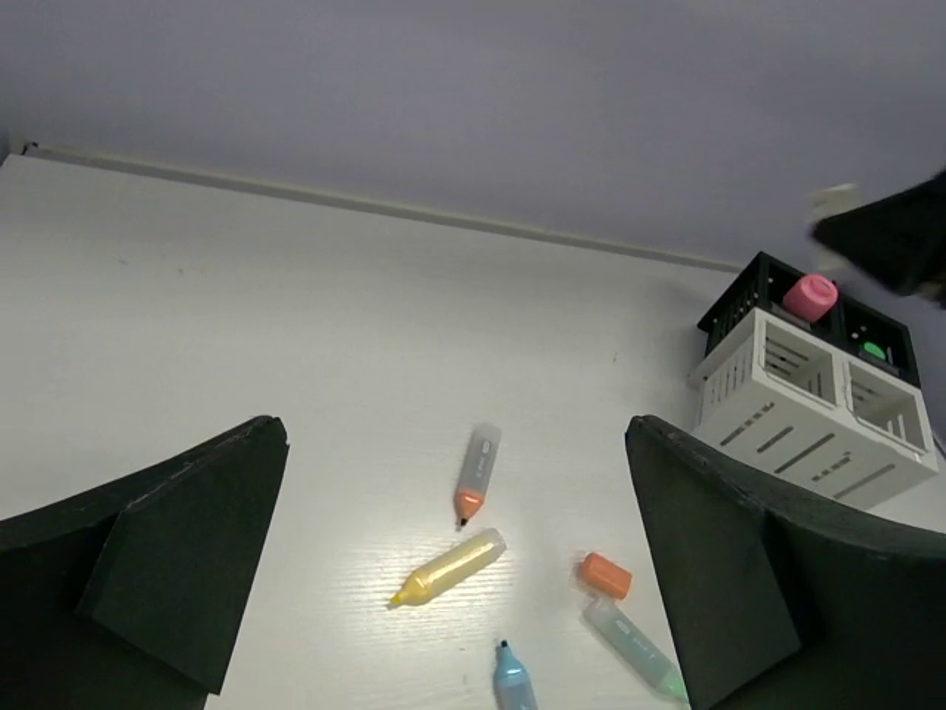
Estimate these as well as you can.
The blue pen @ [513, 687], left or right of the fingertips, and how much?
31 millimeters right
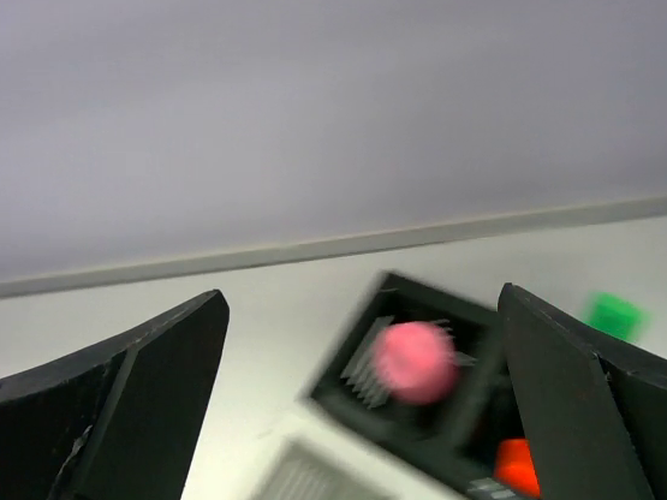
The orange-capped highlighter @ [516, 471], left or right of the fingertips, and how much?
77 millimeters right
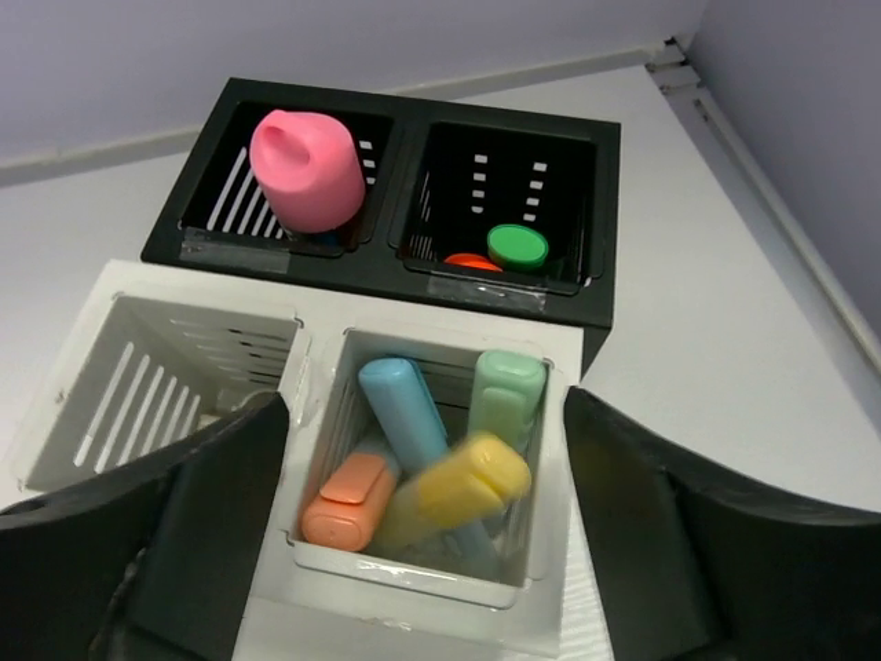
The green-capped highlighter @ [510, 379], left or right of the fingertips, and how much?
29 millimeters right
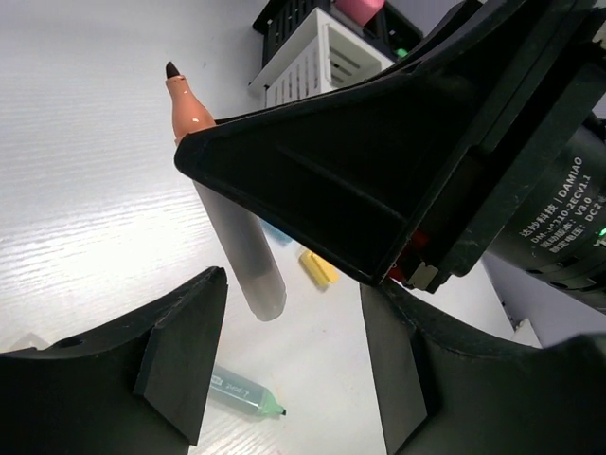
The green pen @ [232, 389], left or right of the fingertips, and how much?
52 millimeters left
